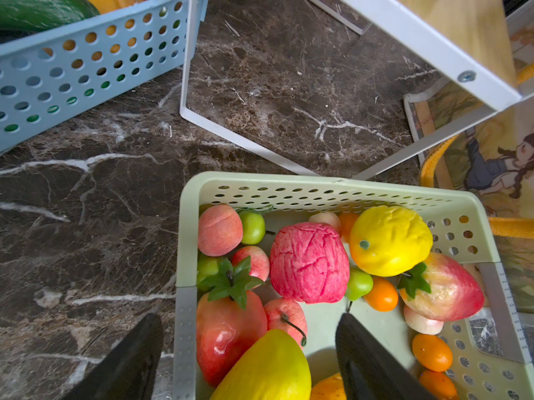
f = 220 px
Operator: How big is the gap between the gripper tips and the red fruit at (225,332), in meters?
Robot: 0.069 meters
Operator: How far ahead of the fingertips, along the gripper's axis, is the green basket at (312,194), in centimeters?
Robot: 11.0 centimeters
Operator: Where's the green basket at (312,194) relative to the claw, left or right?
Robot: right
